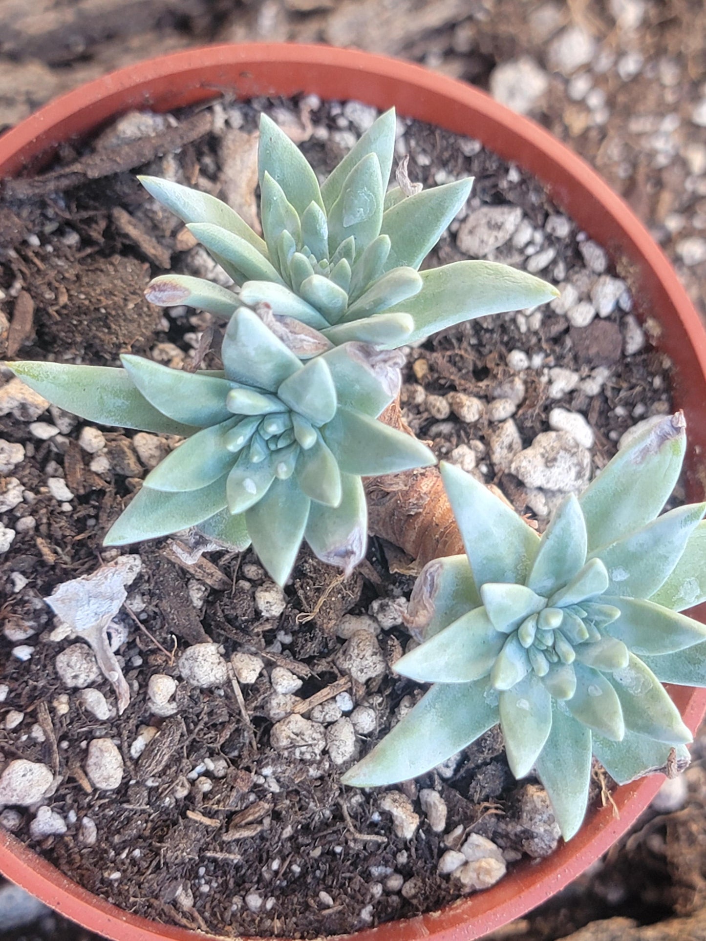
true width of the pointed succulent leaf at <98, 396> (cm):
0.7
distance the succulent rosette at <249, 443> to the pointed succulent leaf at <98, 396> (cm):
2.0
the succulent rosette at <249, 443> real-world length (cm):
5.0
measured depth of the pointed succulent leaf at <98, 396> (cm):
12.5
